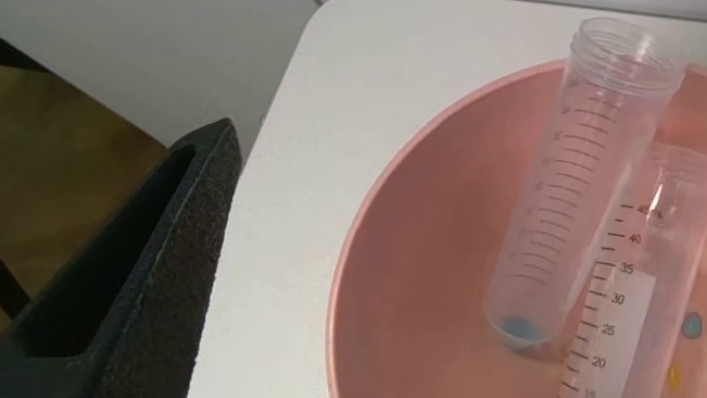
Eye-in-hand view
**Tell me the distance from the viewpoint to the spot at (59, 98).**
Estimated at 62.6 inches.

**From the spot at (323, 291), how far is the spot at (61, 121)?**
I'd say 55.5 inches.

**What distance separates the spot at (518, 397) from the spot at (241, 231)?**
Around 5.7 inches, point to point.

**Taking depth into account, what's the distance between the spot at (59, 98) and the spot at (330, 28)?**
Roughly 54.9 inches in a straight line.

